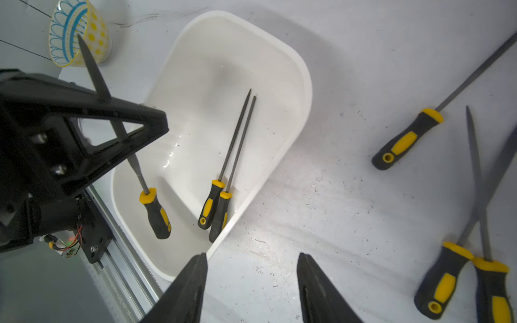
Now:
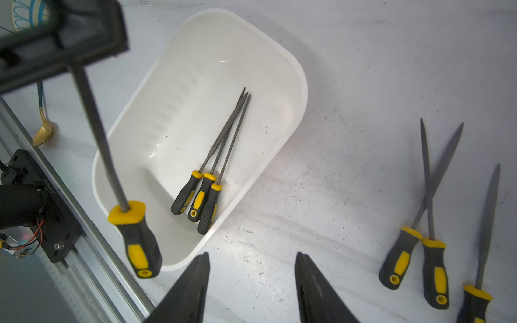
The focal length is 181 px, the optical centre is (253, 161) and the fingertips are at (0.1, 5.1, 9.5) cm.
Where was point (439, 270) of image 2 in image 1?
[498, 300]
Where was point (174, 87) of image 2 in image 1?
[180, 96]
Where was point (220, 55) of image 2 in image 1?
[221, 59]
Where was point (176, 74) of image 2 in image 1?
[180, 84]
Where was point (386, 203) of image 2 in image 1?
[422, 212]
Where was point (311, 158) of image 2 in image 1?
[326, 161]
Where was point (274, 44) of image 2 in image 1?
[272, 40]
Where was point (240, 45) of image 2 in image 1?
[240, 46]
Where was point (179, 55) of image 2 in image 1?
[181, 64]
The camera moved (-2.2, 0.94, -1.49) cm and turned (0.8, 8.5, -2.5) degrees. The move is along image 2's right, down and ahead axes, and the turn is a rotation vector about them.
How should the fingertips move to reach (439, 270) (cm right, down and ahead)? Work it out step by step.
Same point in image 1: (498, 300)
Lens distortion: small
Corrected for the turn = (498, 300) rotated by (-0.8, -8.5, 2.5) degrees = (431, 290)
Shift in y = 290 − 270 = 20 px
Pixels from centre = 290 − 161 = 129 px
Depth = (focal length × move down − pixels from centre × move ahead) / shift = (181 × 0.94 − 129 × (-1.49)) / 20 = (170.14 − (-192.21)) / 20 = 362.35 / 20 = 18.1 cm
Right of the camera ≈ 18.7 cm
Down from the camera ≈ 10.2 cm
From the fingertips = (right, down, depth) − fingertips = (18.7, 10.2, 18.1) − (0.1, 5.1, 9.5) = (18.6, 5.1, 8.6) cm
Between the fingers? no
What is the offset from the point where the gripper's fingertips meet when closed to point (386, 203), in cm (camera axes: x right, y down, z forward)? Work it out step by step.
Same point in image 1: (422, 212)
Lens distortion: small
Corrected for the turn = (422, 212) rotated by (-0.8, -8.5, 2.5) degrees = (376, 215)
Shift in y = 215 − 203 = 12 px
Pixels from centre = 215 − 161 = 54 px
Depth = (focal length × move down − pixels from centre × move ahead) / shift = (181 × 0.94 − 54 × (-1.49)) / 12 = (170.14 − (-80.46)) / 12 = 250.6 / 12 = 20.9 cm
Right of the camera ≈ 15.5 cm
Down from the camera ≈ 4.5 cm
From the fingertips = (right, down, depth) − fingertips = (15.5, 4.5, 20.9) − (0.1, 5.1, 9.5) = (15.4, -0.6, 11.4) cm
Between the fingers? no
